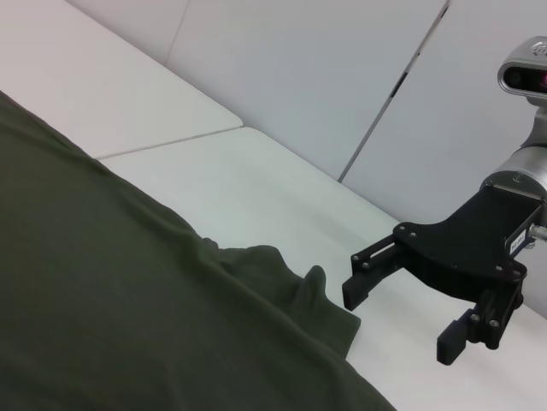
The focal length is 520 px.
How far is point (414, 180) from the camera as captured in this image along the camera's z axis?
836 millimetres

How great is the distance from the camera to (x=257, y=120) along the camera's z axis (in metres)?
0.915

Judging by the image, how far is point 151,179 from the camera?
59.1cm

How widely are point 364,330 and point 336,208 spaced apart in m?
0.270

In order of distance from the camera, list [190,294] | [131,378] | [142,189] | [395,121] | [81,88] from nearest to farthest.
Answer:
[131,378]
[190,294]
[142,189]
[81,88]
[395,121]

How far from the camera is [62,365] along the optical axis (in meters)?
0.335

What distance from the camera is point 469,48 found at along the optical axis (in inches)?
29.66

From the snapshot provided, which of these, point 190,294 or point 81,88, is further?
point 81,88

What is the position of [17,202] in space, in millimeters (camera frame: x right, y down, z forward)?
(-210, -5, 442)

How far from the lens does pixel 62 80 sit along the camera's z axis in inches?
27.15

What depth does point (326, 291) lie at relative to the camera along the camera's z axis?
564 mm

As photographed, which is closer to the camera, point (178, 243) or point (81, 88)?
point (178, 243)

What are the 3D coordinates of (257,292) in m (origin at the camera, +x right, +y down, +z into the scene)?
(-0.009, 0.078, 0.487)

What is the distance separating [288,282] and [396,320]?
141 mm

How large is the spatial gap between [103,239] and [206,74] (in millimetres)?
547

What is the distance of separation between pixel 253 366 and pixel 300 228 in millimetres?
277

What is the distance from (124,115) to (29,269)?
13.81 inches

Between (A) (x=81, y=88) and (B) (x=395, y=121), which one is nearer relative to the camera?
(A) (x=81, y=88)

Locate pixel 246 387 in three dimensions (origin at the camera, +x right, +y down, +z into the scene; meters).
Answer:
(-0.016, 0.134, 0.393)

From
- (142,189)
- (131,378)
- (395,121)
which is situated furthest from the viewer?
(395,121)

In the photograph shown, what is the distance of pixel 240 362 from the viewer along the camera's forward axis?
1.339 feet

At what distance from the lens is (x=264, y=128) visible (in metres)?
0.913

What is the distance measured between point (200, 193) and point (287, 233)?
0.116m
